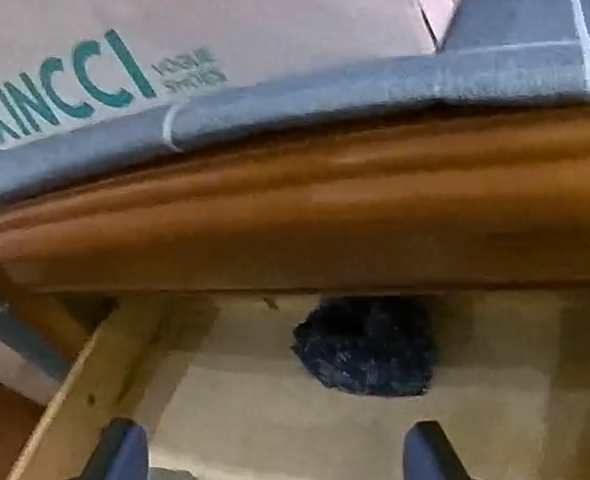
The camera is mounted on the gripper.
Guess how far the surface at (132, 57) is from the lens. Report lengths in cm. ~22.9 centimetres
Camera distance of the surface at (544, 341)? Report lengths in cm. ~33.8 centimetres
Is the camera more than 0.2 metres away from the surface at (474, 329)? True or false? true
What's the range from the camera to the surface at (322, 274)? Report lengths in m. ~0.246 metres
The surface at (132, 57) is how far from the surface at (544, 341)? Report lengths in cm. ~29.0 centimetres
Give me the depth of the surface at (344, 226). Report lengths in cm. ~17.8 centimetres
